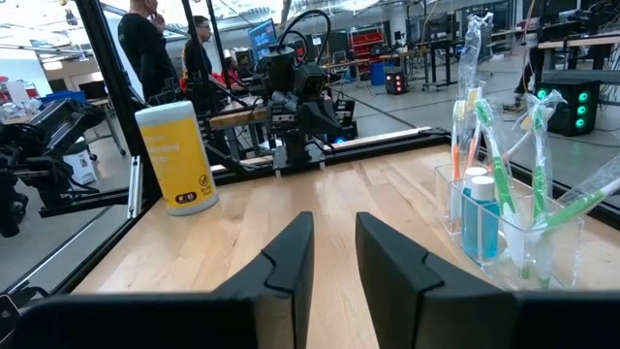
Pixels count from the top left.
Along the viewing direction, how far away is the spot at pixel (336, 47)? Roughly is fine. It's about 5.95 m away.
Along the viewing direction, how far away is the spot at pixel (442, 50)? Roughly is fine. It's about 6.05 m away.
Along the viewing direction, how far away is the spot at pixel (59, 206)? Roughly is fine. It's about 0.77 m away.
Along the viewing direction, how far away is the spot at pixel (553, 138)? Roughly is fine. It's about 3.01 m away.
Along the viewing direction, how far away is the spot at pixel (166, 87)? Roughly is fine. It's about 2.03 m away.
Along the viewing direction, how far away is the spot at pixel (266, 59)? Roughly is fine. It's about 0.59 m away.
